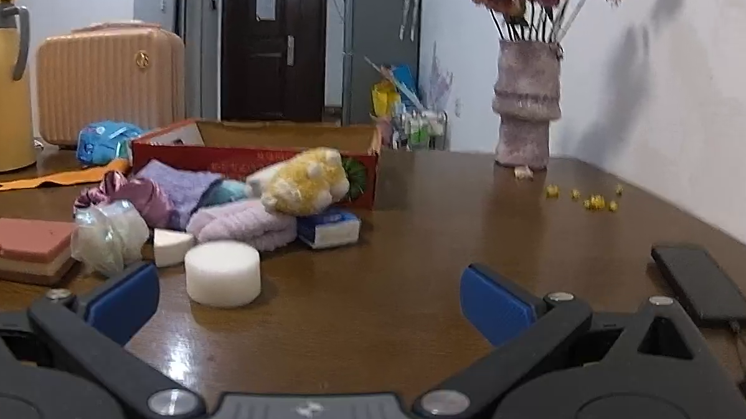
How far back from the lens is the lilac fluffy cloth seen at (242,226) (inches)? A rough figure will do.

16 inches or so.

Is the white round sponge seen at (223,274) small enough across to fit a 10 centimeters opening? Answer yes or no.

yes

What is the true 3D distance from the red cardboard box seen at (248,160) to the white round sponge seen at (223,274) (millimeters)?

approx 252 millimeters

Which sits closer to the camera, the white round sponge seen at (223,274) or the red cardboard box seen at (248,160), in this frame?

The white round sponge sits closer.

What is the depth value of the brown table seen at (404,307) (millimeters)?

Around 340 millimeters.

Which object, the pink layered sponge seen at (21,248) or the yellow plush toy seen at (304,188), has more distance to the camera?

Probably the yellow plush toy.

